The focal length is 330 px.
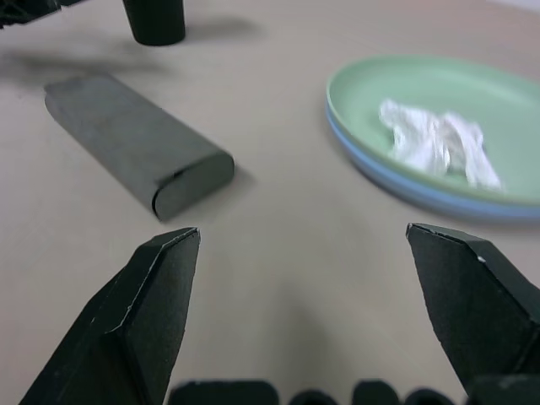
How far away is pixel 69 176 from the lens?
22.3 cm

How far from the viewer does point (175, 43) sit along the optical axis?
38.3 centimetres

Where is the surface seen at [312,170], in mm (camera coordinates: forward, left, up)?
(231, -32, 22)

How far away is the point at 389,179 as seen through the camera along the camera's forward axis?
20.2 centimetres

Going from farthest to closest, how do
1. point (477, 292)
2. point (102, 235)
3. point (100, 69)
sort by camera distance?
1. point (100, 69)
2. point (102, 235)
3. point (477, 292)

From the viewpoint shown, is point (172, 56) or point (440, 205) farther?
point (172, 56)

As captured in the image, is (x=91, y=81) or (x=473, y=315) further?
(x=91, y=81)

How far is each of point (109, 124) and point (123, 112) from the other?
1.6 centimetres

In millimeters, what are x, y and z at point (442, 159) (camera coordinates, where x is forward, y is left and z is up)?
(213, -113, 28)

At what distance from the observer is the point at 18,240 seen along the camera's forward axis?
18.0 cm

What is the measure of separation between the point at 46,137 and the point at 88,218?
0.345 feet

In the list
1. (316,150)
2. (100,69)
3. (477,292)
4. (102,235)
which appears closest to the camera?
(477,292)

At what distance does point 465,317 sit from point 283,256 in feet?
0.364

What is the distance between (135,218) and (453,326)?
6.68 inches

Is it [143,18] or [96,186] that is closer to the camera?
[96,186]

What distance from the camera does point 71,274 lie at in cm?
16.6

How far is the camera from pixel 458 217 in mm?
195

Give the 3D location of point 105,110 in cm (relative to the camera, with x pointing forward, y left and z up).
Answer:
(22.5, 11.0, 6.2)

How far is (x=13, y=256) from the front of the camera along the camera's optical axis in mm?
172

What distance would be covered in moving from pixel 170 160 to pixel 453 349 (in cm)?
15.6

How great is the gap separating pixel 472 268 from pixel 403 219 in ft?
0.431

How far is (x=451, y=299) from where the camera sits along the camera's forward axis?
7.9 cm

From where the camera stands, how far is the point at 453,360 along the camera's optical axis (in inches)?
3.06
